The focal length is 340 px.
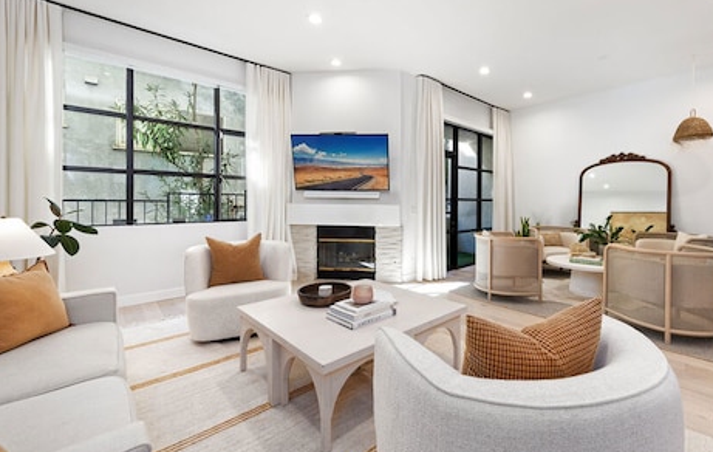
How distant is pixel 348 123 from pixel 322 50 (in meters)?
0.96

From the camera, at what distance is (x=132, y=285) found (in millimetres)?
4069

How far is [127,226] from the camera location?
13.3ft

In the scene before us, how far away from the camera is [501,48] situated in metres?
3.67

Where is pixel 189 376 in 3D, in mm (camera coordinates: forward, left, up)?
(2382, 1003, -942)

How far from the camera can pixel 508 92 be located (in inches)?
201

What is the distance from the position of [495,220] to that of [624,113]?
256 cm

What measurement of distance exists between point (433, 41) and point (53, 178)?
12.9 ft

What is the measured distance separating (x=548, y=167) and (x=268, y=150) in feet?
15.0

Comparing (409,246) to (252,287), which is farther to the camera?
(409,246)

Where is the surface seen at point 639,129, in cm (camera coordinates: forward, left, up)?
(440, -418, 142)

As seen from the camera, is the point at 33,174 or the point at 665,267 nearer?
the point at 665,267

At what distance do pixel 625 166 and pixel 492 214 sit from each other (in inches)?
87.8

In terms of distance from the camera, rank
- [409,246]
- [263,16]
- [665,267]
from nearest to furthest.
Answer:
[665,267], [263,16], [409,246]

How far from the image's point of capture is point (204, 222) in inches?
178

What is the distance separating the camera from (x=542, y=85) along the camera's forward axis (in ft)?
15.6

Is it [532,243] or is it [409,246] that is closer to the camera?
[532,243]

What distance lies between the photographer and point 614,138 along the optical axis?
467cm

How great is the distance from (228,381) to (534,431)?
2.09 m

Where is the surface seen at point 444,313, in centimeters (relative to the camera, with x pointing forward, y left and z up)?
(203, -56, -53)

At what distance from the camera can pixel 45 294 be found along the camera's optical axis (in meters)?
2.04

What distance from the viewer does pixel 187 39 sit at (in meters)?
4.06

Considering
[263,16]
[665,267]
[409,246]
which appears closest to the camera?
[665,267]
